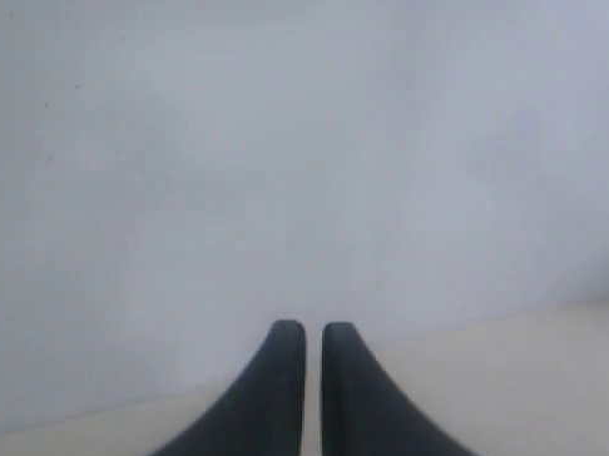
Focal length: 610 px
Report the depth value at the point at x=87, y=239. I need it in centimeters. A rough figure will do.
61cm

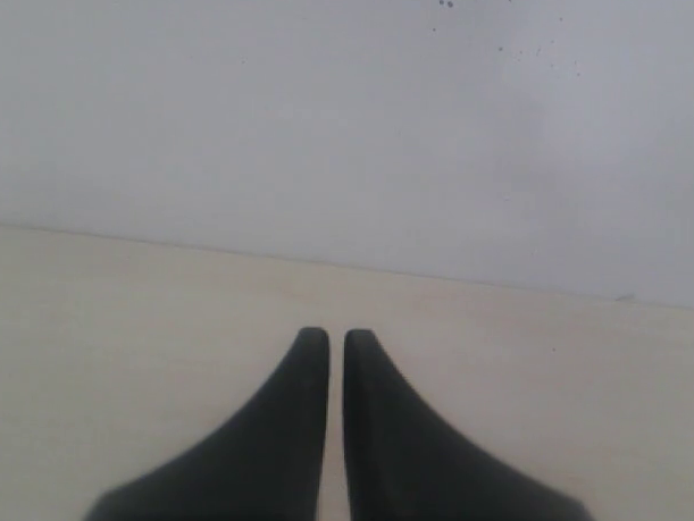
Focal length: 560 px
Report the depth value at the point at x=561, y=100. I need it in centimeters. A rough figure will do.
59cm

